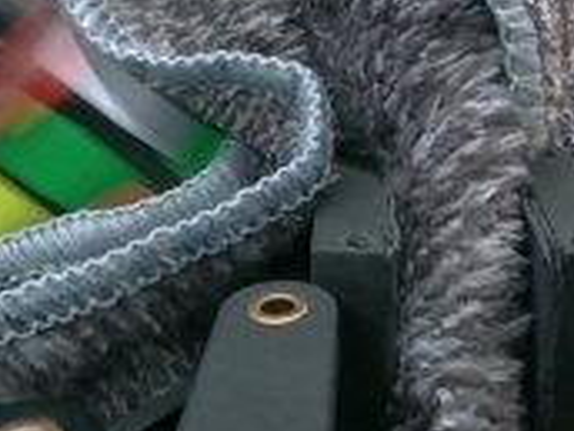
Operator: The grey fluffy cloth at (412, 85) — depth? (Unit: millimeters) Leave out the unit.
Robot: 91
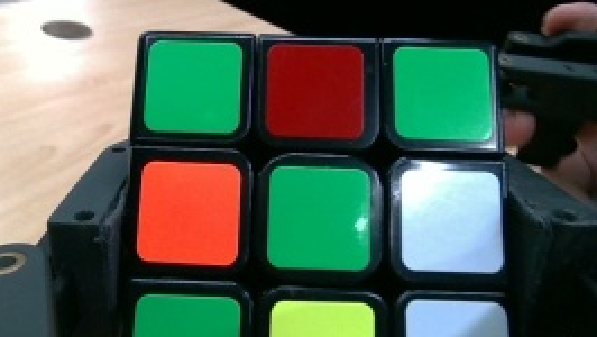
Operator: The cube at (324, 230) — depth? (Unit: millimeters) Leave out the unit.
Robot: 80
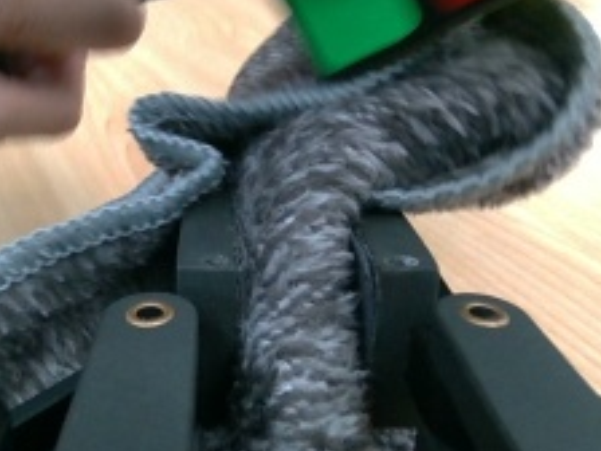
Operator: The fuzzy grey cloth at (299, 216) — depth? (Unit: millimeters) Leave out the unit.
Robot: 87
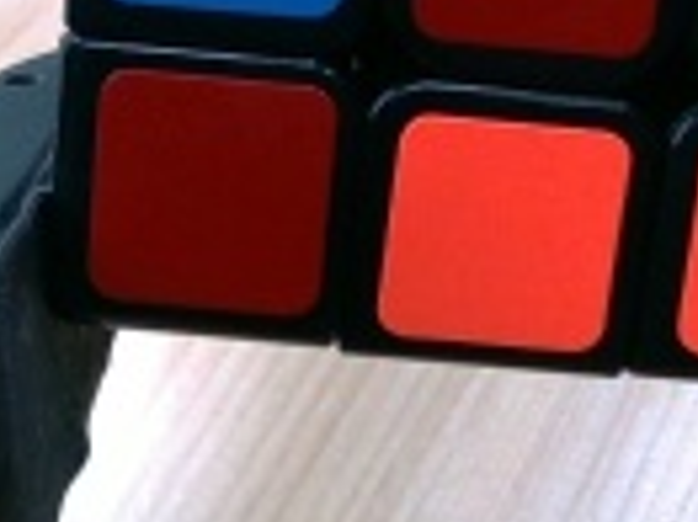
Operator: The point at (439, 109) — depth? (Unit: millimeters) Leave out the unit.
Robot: 78
